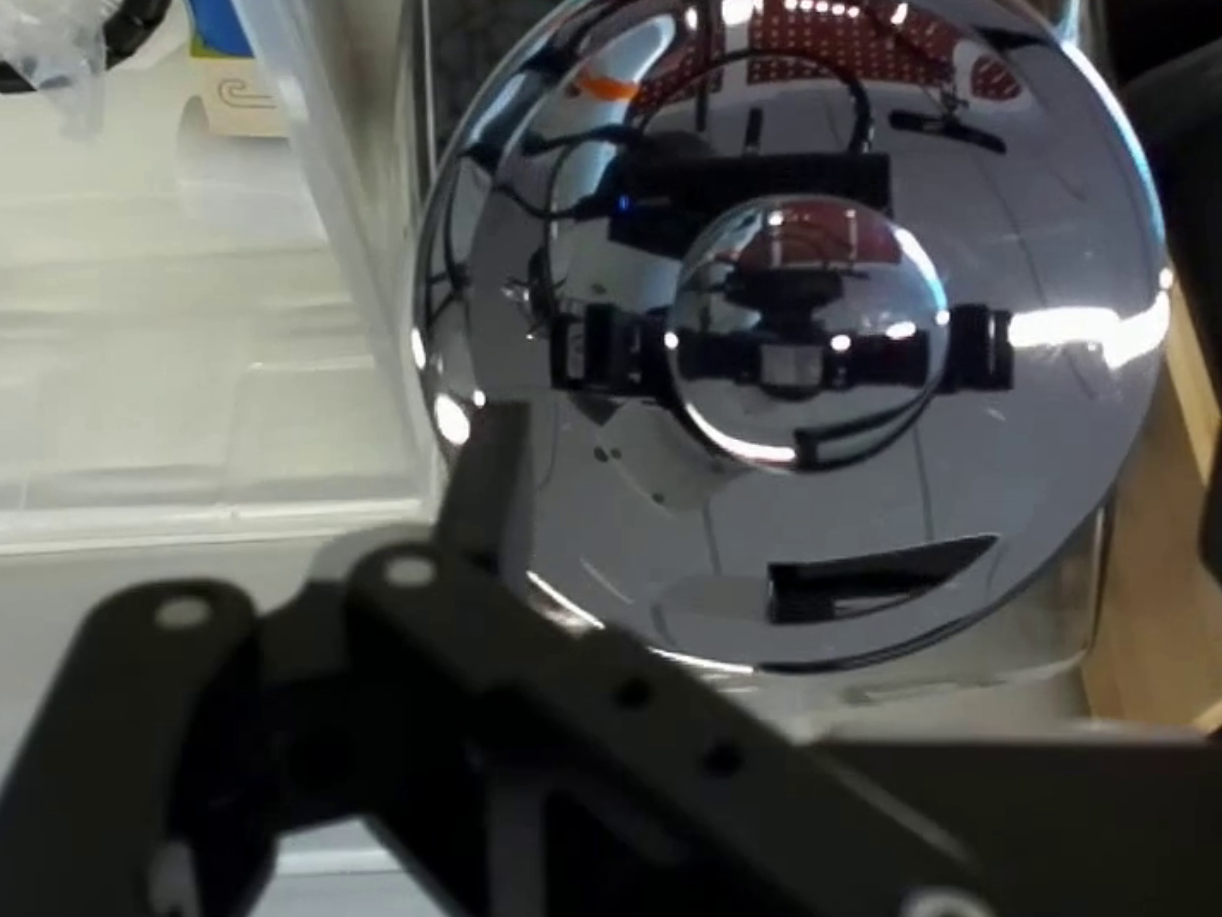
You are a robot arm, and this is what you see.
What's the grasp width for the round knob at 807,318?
4.6 cm
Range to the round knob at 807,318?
20.4 cm
